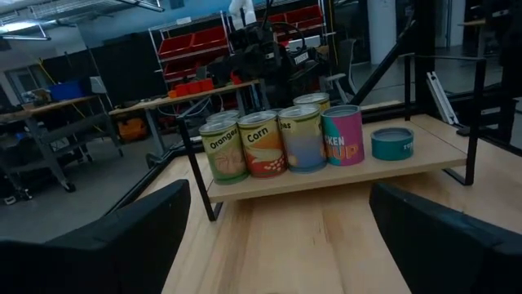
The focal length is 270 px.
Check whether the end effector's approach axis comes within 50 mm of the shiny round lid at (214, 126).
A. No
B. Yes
A
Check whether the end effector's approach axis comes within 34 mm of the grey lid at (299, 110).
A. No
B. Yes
A
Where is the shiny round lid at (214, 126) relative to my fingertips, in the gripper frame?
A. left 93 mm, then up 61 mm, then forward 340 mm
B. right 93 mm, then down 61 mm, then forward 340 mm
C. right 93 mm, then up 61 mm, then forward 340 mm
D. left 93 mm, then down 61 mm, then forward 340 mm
D
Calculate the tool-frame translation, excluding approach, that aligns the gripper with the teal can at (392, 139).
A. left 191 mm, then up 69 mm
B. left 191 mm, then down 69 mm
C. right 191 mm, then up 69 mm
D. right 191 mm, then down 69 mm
D
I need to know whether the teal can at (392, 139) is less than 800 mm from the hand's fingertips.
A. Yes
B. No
A
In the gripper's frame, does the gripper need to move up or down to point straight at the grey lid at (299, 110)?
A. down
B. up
A
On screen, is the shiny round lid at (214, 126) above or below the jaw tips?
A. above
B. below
A
